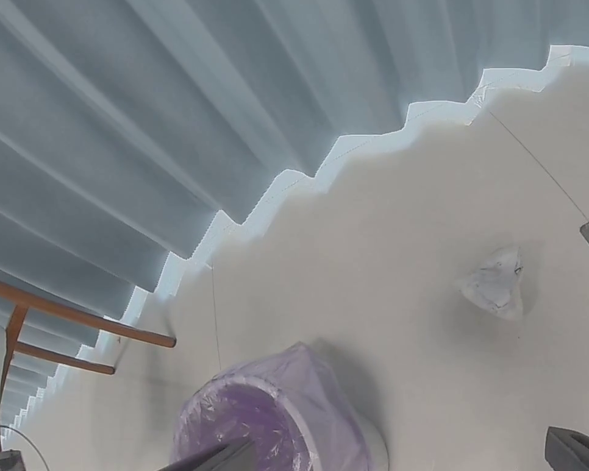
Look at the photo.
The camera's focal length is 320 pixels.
Q1. I need to know which is nearer the camera, the spot at [347, 132] or the spot at [182, 109].
A1. the spot at [182, 109]

Q2. quick check: the spot at [135, 314] or the spot at [371, 38] closer to cam?
A2. the spot at [371, 38]

Q3. Work out whether the spot at [327, 308] or the spot at [232, 218] is the more distant one.
A3. the spot at [232, 218]

